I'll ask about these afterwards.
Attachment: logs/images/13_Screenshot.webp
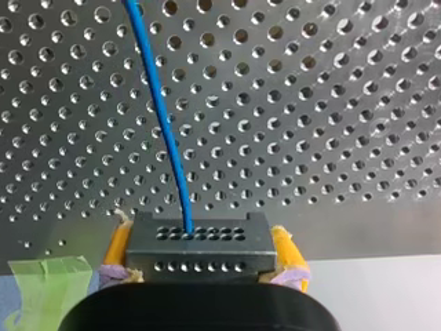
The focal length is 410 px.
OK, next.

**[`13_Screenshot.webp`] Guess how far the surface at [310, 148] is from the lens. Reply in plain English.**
Somewhere near 297 mm.

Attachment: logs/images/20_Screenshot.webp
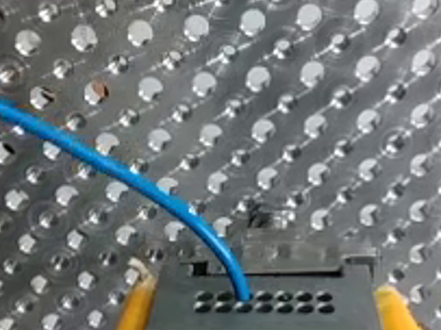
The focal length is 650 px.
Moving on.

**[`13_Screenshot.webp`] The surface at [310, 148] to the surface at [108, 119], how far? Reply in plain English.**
They're about 142 mm apart.

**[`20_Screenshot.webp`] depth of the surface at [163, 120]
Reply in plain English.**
It's roughly 248 mm from the lens.

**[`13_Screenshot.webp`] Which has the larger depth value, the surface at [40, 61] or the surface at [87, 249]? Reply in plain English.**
The more distant is the surface at [87, 249].

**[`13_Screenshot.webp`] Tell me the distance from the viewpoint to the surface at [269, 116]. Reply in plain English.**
Roughly 282 mm.

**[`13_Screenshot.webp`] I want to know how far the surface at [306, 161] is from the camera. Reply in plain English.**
Maybe 303 mm.

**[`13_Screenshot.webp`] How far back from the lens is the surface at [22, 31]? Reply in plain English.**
The surface at [22, 31] sits about 245 mm away.

